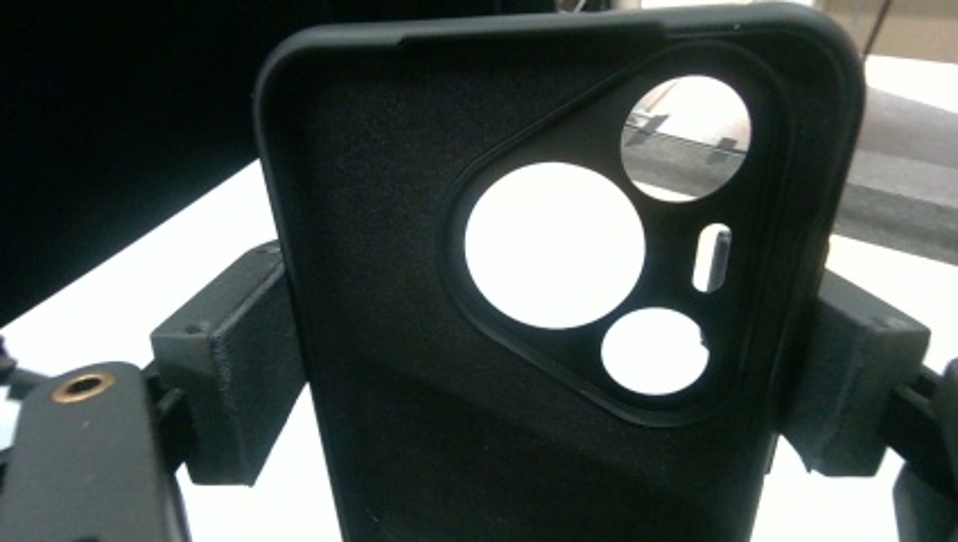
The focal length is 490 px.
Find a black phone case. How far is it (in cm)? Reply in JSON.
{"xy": [493, 446], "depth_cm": 9.2}
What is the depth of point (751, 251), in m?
0.075
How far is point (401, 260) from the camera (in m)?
0.081
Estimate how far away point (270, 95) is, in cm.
7.3
